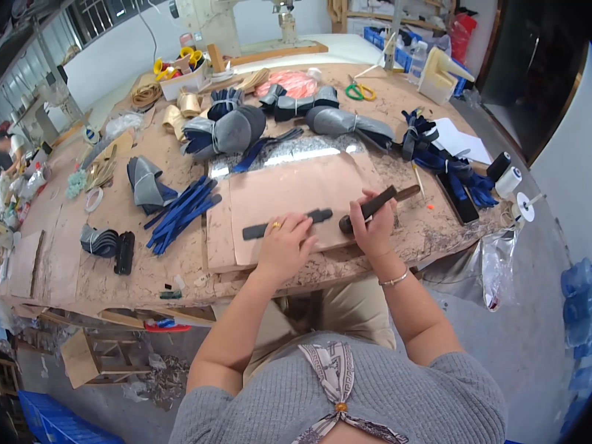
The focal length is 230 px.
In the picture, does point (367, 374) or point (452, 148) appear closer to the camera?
point (367, 374)

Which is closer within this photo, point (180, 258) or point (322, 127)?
point (180, 258)

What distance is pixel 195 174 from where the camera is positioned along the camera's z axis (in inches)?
21.54

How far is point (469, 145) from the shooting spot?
0.511m

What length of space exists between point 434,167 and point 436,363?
472 mm

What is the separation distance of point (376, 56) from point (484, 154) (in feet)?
2.125

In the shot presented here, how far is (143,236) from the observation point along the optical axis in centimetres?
46.7

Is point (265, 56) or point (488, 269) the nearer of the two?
point (488, 269)

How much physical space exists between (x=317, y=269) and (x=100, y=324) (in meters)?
1.489

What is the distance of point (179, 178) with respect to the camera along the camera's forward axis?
1.792 feet

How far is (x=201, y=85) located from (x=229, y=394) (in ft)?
2.940

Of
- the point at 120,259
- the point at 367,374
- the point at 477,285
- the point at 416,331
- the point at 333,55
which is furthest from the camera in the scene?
the point at 333,55

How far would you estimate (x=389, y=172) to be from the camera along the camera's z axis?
52.1cm

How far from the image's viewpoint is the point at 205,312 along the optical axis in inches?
27.44

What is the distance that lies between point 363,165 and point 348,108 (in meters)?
0.264

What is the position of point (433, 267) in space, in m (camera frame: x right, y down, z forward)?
(0.452, 0.150, 0.643)

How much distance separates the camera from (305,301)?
2.724 ft

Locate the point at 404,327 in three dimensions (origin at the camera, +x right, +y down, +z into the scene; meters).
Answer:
(0.196, 0.190, 0.344)

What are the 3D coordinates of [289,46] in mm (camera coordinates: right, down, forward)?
(-24, -789, 808)

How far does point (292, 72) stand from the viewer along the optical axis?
689 millimetres

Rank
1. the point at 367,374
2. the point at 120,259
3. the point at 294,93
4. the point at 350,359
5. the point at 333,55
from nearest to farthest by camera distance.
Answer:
the point at 367,374, the point at 350,359, the point at 120,259, the point at 294,93, the point at 333,55

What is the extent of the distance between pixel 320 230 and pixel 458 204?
0.542 meters

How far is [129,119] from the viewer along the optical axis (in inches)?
24.20
